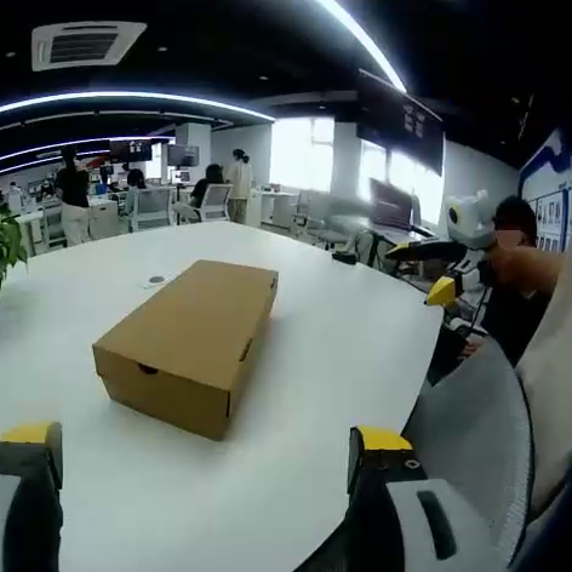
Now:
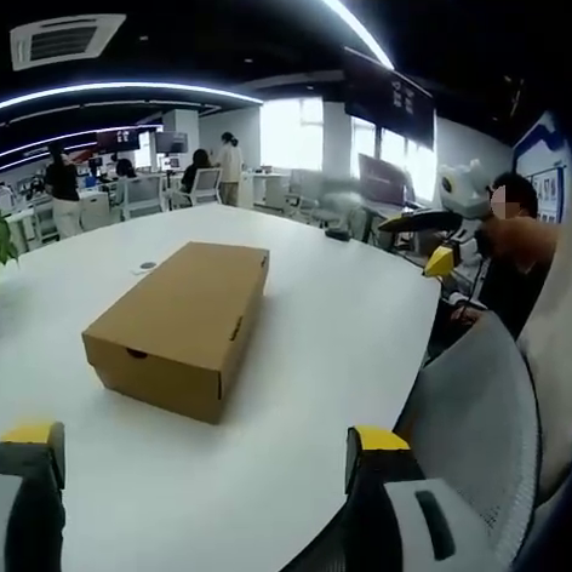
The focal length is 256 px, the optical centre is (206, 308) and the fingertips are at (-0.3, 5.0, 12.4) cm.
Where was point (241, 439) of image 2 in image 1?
[245, 456]
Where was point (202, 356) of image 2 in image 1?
[211, 375]
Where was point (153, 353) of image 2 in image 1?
[163, 369]
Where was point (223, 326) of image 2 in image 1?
[232, 347]
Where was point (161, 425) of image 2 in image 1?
[166, 440]
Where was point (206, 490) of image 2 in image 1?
[209, 504]
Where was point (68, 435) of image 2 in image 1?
[66, 436]
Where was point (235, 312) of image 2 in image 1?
[245, 333]
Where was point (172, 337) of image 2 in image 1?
[184, 355]
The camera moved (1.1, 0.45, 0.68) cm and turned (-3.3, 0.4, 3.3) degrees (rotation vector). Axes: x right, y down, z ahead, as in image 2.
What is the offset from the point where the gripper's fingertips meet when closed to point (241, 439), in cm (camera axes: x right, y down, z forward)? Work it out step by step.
In image 1: (245, 456)
Lens distortion: too large to triangulate
Depth by eye ≈ 24.0 cm
Right of the camera ≈ 3.6 cm
Down from the camera ≈ 13.5 cm
Offset = (right, down, depth) − fingertips = (3.6, 13.5, 24.0) − (-0.3, 5.0, 12.4) = (3.9, 8.5, 11.6) cm
Would the fingertips close on that exact spot? no
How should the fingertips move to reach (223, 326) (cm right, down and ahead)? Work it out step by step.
In image 1: (232, 347)
Lens distortion: small
Corrected for the turn = (232, 347) rotated by (3.3, -0.4, -3.3) degrees = (232, 331)
Shift in x = 232 − 223 = 9 px, too small to triangulate
Depth by eye ≈ 25.4 cm
Right of the camera = (x − centre x) × depth ÷ focal length = (223 − 206) × 25.4 ÷ 256 = 1.7 cm
Down from the camera = (y − centre y) × depth ÷ focal length = (326 − 308) × 25.4 ÷ 256 = 1.8 cm
Offset = (right, down, depth) − fingertips = (1.7, 1.8, 25.4) − (-0.3, 5.0, 12.4) = (2.0, -3.2, 13.0) cm
Would the fingertips close on that exact spot? no
